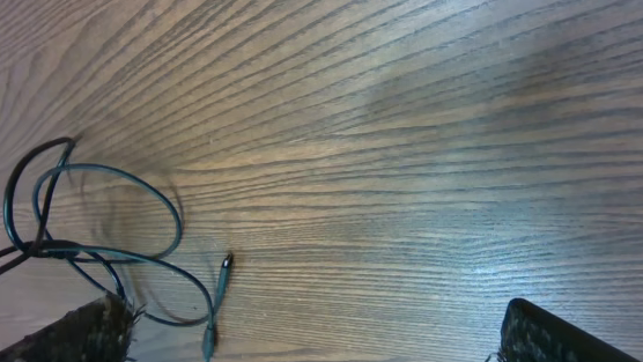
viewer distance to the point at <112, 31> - 10 inches
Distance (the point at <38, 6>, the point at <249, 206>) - 9 inches
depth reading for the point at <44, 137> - 14 inches
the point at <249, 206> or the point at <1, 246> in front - the point at <249, 206>
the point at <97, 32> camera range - 11 inches
